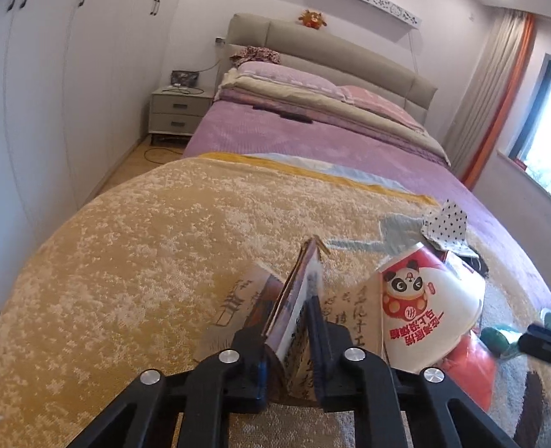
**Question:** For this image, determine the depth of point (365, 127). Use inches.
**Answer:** Point (365, 127) sits about 56.0 inches away.

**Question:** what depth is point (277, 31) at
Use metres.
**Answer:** I'd estimate 1.522 metres.

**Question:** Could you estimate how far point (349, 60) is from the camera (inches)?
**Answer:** Its depth is about 66.4 inches.

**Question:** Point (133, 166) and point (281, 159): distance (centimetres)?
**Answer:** My estimate is 152.7 centimetres.

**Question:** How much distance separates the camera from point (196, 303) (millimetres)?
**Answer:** Close to 138 millimetres.

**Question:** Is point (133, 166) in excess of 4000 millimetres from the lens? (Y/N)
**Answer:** N.

